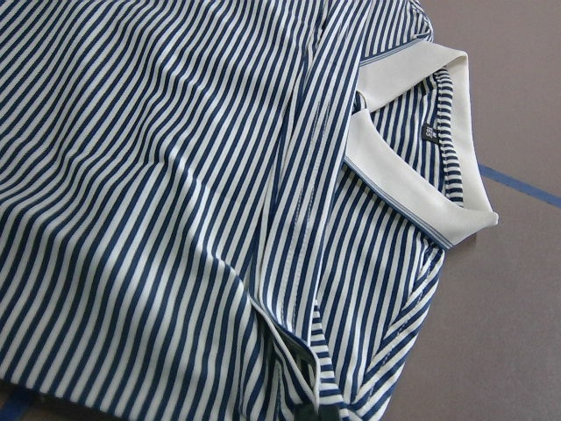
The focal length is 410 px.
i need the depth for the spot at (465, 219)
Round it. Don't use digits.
Twenty-five centimetres.

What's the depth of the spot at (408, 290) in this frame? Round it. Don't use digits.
Twenty-three centimetres.

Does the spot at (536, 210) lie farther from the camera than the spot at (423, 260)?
Yes.

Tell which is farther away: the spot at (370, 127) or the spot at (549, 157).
The spot at (549, 157).

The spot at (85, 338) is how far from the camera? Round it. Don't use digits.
Eighteen centimetres.

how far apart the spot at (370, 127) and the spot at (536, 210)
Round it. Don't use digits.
Fourteen centimetres.

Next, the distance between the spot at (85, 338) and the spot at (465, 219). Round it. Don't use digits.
Twenty-two centimetres.

